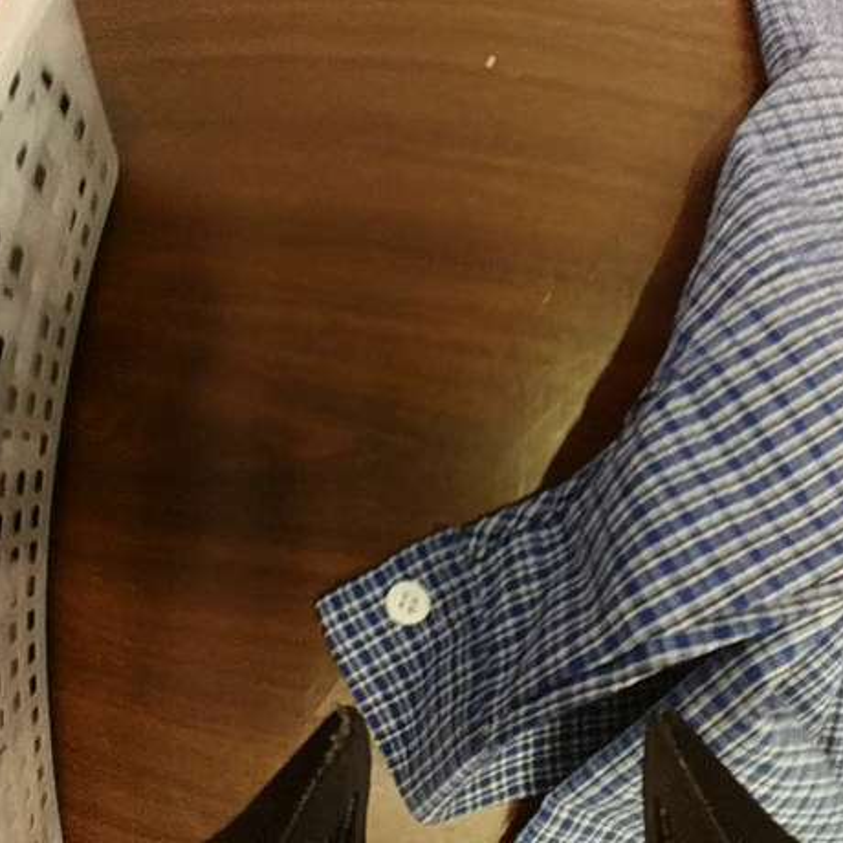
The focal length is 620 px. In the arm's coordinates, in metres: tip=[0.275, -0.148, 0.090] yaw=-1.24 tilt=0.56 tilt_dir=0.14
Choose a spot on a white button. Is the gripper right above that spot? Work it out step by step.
White button: at (407, 603)
Going straight down, the gripper lands at: (480, 661)
Error right in the image ≈ -0.019 m
Error up in the image ≈ 0.012 m
Image right, in the arm's axes = (cos(yaw), sin(yaw)) = (cos(-1.24), sin(-1.24)) = (0.325, -0.946)
Image up, in the arm's axes = (-sin(yaw), cos(yaw)) = (0.946, 0.325)
Move = error right × image right + error up × image up = -0.019 × (0.325, -0.946) + 0.012 × (0.946, 0.325) = (0.005, 0.022) m
Target = tip + move = (0.275, -0.148) + (0.005, 0.022) = (0.280, -0.126) m
Length of the move = √(0.005² + 0.022²) = 0.023 m
Lined up (within 0.02 m)? 0.023 ≥ 0.02, so no
